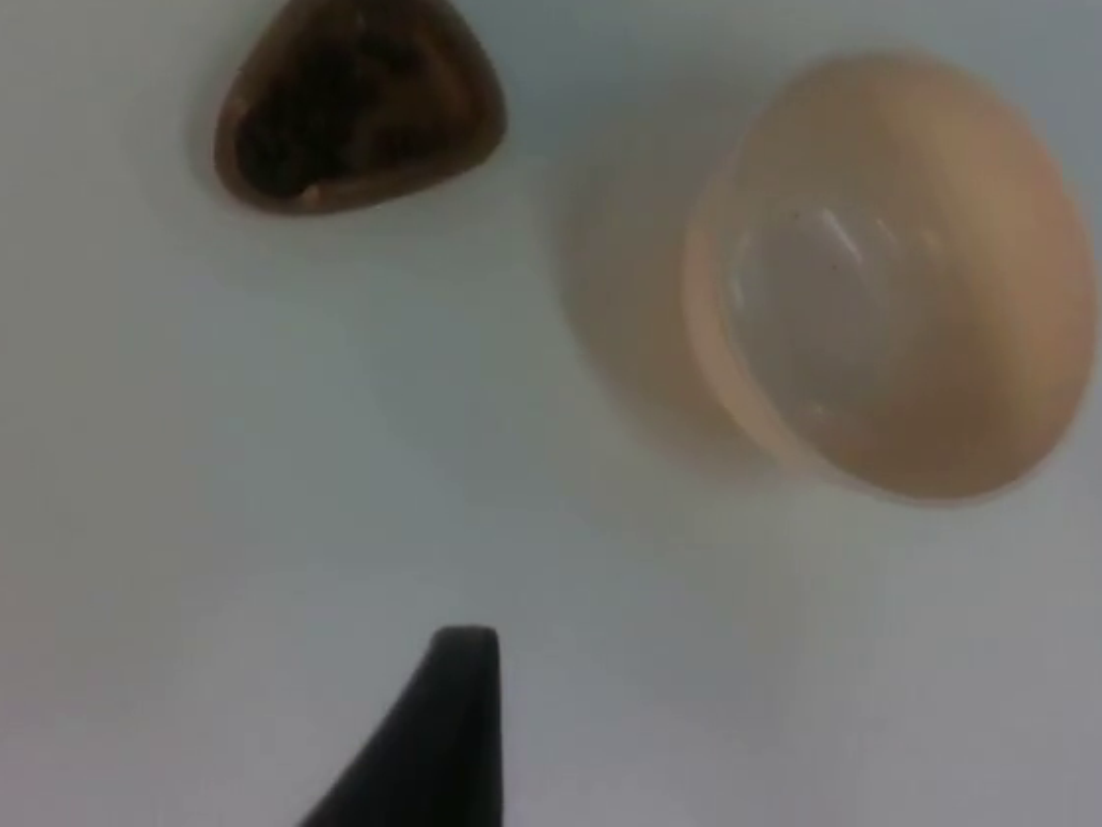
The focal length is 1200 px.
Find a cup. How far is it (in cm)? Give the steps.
Position in the image: (361, 83)
Edge pixels: (219, 173), (465, 26)
Size in the image = √((465 − 219)² + (173 − 26)²) = 287 px
Physical size ≈ 9.0 cm
Depth = focal length × physical size / size in the image = 1200 × 9.0 / 287 = 37.6 cm
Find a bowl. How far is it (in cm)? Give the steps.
Position in the image: (736, 355)
Edge pixels: (696, 206), (1097, 340)
Size in the image = √((1097 − 696)² + (340 − 206)²) = 423 px
Physical size ≈ 13.9 cm
Depth = focal length × physical size / size in the image = 1200 × 13.9 / 423 = 39.4 cm
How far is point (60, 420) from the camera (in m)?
0.35
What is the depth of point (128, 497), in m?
0.35
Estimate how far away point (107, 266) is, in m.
0.36
